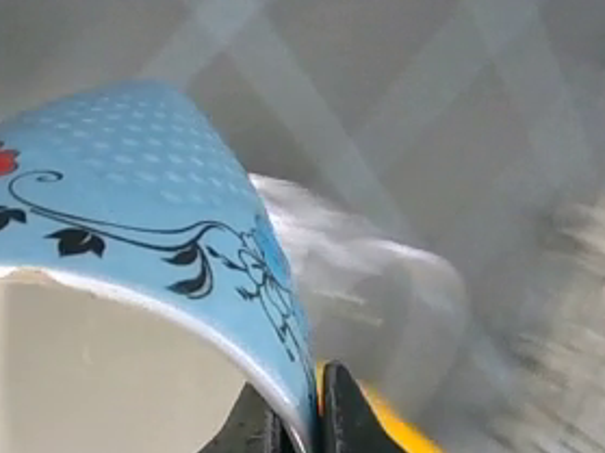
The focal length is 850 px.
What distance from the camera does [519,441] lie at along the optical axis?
2.073 feet

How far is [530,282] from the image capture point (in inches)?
21.55

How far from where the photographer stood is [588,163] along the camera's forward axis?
0.533 meters

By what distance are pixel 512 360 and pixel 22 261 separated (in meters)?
0.507

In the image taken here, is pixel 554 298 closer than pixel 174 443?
No

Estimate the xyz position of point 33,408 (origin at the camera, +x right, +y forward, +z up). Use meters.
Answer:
(-0.055, 0.171, -0.037)

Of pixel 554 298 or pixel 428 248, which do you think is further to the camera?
pixel 554 298

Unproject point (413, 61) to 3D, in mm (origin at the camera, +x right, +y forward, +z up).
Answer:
(51, 401, 76)

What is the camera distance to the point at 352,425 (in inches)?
4.48

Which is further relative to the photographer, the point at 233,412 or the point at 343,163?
the point at 343,163

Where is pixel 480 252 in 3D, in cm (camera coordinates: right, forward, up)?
(10.4, 49.8, -1.6)

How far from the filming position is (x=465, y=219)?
476 mm

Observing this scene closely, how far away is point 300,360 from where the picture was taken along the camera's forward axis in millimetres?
127

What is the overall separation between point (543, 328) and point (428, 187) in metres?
0.190

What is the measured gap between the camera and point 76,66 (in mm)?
298

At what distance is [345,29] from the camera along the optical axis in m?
0.367

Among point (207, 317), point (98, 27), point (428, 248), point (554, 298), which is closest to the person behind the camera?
point (207, 317)

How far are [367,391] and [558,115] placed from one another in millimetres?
193

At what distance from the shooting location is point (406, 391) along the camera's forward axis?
50.9 centimetres

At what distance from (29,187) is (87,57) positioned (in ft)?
0.613

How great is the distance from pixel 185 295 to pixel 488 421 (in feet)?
1.683

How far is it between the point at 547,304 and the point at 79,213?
0.498 metres

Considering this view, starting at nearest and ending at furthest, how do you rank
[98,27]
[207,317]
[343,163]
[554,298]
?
[207,317], [98,27], [343,163], [554,298]
